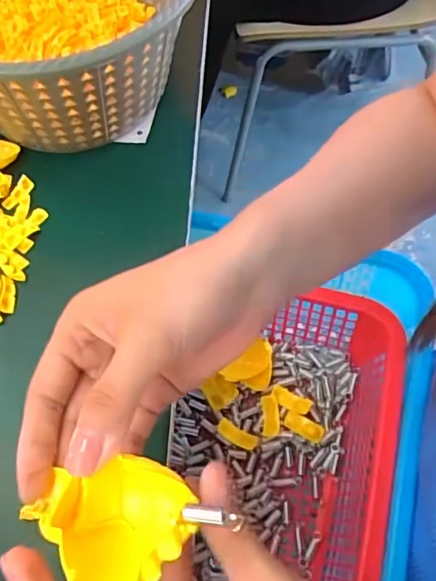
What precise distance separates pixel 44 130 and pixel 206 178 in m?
0.964

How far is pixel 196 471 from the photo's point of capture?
1.476ft

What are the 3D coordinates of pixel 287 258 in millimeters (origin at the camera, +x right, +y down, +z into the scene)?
(33, -16, 265)

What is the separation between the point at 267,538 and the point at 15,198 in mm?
325

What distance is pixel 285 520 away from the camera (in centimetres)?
43.3

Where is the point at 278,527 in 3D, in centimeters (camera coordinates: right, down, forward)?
(4.6, 18.2, 43.0)

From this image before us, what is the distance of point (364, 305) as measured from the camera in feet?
1.460

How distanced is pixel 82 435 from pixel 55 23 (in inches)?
14.20

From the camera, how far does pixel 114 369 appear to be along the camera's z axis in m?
0.209

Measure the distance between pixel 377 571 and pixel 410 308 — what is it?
191 mm

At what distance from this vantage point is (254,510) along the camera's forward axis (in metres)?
0.433

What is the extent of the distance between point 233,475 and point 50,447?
0.247 m

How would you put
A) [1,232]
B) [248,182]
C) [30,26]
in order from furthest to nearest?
[248,182] → [30,26] → [1,232]

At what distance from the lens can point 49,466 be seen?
0.224 metres

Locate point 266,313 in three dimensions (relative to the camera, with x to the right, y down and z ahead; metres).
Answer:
(0.023, 0.010, 0.258)

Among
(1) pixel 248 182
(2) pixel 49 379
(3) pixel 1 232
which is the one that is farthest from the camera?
(1) pixel 248 182

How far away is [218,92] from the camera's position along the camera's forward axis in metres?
1.518

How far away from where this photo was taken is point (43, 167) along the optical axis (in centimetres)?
42.5

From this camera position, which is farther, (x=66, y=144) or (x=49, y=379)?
(x=66, y=144)

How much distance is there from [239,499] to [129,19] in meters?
0.406

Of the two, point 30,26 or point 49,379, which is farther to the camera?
point 30,26

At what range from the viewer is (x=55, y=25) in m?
0.425

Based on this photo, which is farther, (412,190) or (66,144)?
(66,144)
